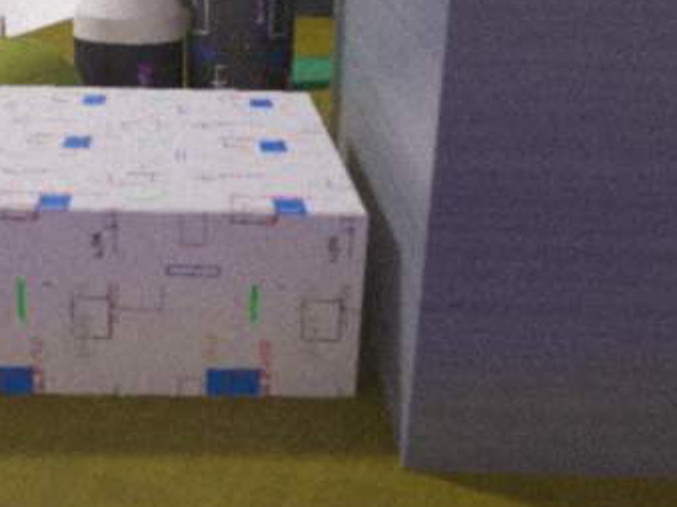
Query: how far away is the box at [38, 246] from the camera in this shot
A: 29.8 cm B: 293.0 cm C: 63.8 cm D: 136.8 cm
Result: A: 29.8 cm
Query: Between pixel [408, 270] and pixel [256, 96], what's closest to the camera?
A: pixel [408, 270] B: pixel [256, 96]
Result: A: pixel [408, 270]
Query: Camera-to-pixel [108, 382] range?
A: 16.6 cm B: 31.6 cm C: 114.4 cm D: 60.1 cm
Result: B: 31.6 cm
